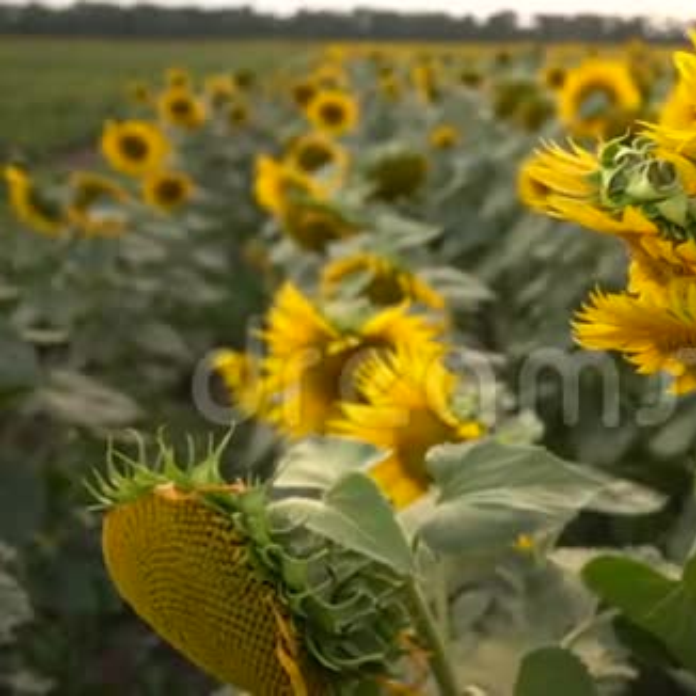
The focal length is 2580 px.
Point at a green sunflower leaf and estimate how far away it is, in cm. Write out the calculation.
Pixel: (513, 496)
Edges: (410, 509), (658, 494)
Span in the image = sqrt((658 - 410)^2 + (509 - 494)^2) = 248 px
Real span ≈ 13.7 cm
Distance = focal length * real span / span in the image = 2580 * 13.7 / 248 = 142.5 cm
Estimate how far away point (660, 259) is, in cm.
117.8
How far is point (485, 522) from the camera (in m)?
1.39
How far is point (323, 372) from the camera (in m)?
1.91
